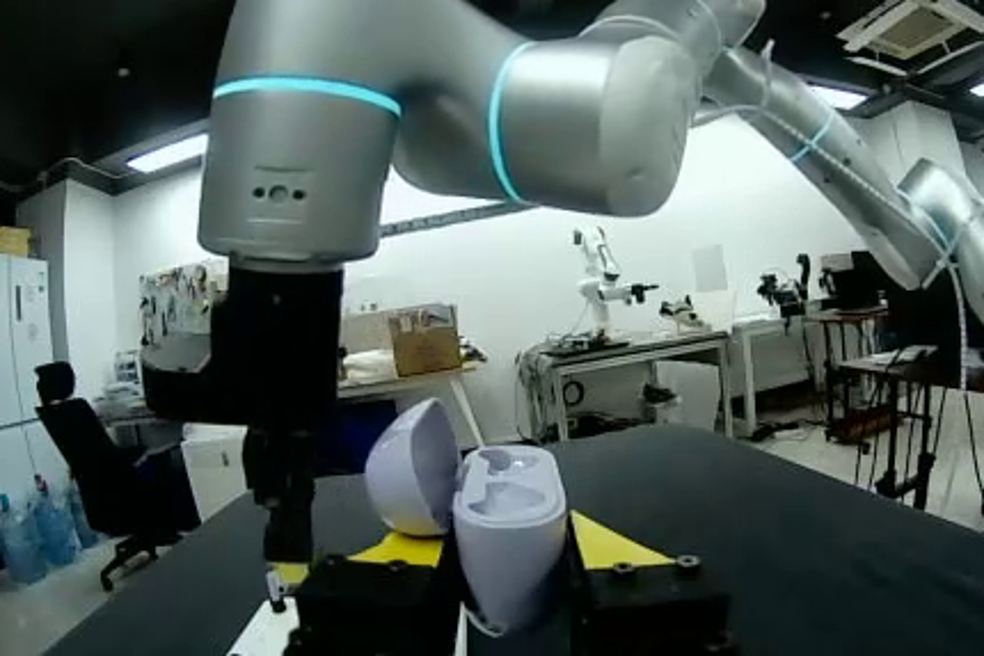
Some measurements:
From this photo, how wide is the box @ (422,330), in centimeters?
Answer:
I'd estimate 34.7 cm.
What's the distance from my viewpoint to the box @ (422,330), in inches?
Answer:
Around 97.3 in.
